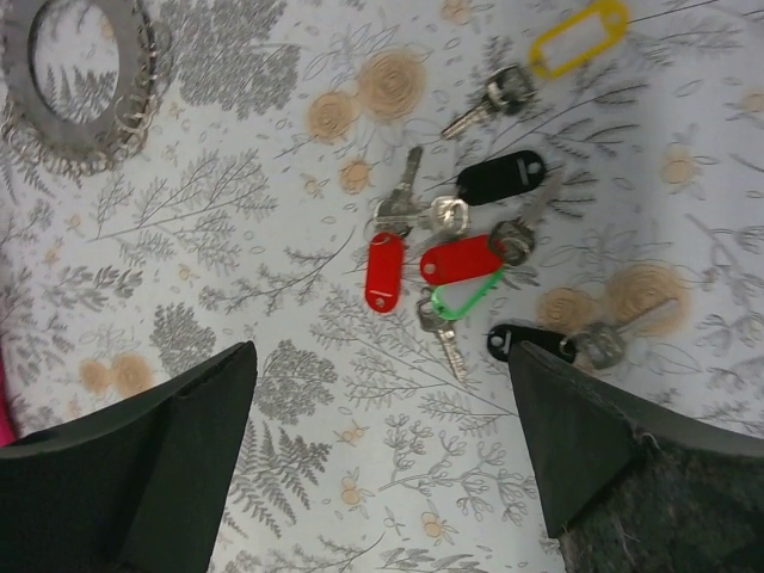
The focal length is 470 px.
which way does the black key at (516, 173) need to move to get to the red key at (386, 250)? left or right?
=> left
Which horizontal direction does the yellow tag take toward the red key at (386, 250) in this image, right or left?
=> left
is a 0.3 inches opening between the fingers wide enough for the black key at (516, 173)? (yes/no)
=> no
Answer up or down. In the frame, which way is the yellow tag from the black key at (516, 173)?
=> up
If the robot picked up the red key at (386, 250) and carried it over to the yellow tag, would it move up or down in the image?
=> up
Do you think the red key at (386, 250) is narrow enough for the gripper fingers if they open to 0.4 inches? (yes/no)
=> no
